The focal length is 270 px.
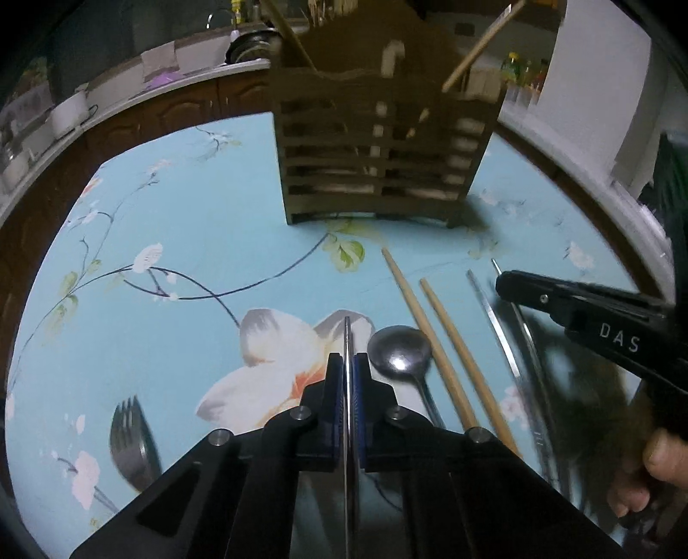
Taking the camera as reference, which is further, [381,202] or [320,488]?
[381,202]

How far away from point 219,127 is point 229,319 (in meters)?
0.366

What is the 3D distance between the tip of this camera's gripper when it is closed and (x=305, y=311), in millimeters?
43

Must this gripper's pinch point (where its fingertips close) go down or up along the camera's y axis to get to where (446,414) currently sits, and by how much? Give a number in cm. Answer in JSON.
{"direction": "down", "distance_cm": 2.8}

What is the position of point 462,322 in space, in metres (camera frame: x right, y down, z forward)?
(0.074, 0.018, 0.158)

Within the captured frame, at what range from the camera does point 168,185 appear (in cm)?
23.8

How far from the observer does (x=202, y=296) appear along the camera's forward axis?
0.522 feet

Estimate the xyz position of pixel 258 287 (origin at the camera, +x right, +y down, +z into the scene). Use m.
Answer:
(-0.056, -0.005, 0.166)

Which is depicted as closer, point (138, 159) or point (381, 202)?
point (381, 202)

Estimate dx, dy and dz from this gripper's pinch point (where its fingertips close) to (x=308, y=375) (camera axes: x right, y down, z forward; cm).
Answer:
(-1.9, 0.7, 0.5)

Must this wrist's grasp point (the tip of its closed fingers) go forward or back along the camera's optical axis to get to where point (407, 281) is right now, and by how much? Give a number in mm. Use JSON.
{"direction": "forward", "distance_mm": 45}

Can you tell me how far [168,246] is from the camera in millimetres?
184

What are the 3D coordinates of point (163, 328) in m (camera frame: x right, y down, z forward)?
(-0.117, 0.022, 0.144)

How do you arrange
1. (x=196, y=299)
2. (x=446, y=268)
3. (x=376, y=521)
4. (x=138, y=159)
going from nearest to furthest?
(x=376, y=521)
(x=196, y=299)
(x=446, y=268)
(x=138, y=159)

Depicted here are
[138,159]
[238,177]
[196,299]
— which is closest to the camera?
[196,299]

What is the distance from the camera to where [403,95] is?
12.6 cm

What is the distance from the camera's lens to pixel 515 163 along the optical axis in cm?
30.3

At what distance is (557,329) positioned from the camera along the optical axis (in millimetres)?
153

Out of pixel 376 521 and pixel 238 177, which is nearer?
pixel 376 521

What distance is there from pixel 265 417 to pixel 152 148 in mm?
447

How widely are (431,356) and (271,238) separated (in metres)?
0.137

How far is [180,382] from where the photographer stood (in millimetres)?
126

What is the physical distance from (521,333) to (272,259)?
179mm

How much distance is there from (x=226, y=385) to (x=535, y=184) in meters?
0.402

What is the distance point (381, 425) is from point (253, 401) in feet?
0.257

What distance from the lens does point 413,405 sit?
0.127m

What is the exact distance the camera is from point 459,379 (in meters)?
0.135
